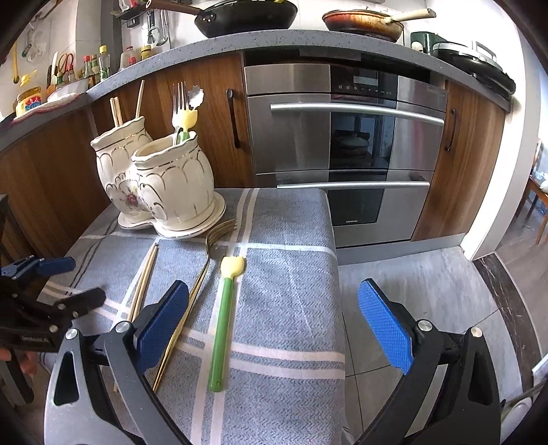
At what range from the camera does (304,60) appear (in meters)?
0.38

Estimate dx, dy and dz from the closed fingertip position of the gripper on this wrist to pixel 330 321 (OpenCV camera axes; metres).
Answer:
(0.048, 0.044, 0.027)

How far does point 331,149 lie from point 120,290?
0.54 metres

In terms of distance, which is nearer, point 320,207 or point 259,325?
point 259,325

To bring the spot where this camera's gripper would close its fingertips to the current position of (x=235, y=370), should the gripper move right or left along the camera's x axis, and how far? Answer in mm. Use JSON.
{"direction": "left", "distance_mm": 28}

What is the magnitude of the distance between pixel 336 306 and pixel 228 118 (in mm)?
464

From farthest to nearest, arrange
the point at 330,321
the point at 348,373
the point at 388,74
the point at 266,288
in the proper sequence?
the point at 348,373
the point at 388,74
the point at 266,288
the point at 330,321

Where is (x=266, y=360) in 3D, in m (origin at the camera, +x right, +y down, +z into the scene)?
(-0.004, 0.102, 0.135)

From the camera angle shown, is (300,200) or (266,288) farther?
(300,200)

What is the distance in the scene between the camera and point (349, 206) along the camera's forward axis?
24.75 inches

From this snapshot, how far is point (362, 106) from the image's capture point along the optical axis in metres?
0.40

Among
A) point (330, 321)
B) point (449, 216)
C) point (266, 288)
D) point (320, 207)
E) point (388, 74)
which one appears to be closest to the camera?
point (330, 321)

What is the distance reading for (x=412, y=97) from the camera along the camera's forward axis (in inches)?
15.72

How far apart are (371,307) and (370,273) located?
0.78 meters

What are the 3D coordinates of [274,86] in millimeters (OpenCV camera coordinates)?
(8, -319, 411)

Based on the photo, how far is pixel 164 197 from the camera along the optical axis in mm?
194

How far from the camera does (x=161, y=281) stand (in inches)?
7.95

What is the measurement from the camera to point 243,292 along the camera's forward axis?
187 mm

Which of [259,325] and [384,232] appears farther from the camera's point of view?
[384,232]

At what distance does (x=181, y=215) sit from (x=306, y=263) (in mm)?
143

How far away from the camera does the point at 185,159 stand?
194 millimetres

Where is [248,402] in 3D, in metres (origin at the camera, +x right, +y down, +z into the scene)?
(-0.016, 0.125, 0.108)

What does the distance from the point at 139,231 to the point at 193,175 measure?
0.15 meters

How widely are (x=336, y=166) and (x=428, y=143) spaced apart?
12.47 inches

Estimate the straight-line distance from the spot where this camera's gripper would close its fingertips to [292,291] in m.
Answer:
0.06

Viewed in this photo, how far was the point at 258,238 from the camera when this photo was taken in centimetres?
24.2

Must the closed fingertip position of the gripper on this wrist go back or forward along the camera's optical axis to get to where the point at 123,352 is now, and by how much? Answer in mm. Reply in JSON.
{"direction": "back", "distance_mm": 80}
